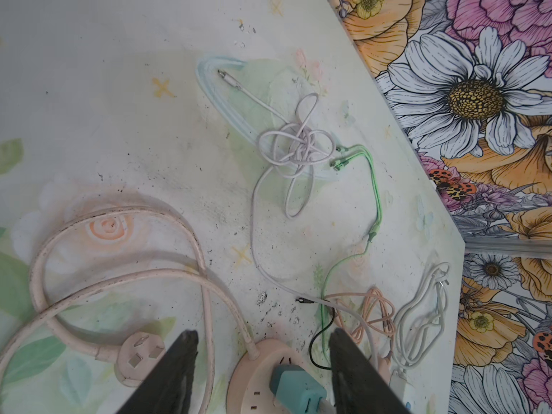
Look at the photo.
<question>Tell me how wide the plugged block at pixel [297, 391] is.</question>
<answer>1.6 inches</answer>
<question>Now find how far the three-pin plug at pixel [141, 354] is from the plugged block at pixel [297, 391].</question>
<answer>5.9 inches</answer>
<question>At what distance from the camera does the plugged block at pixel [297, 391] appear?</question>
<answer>9.3 inches</answer>
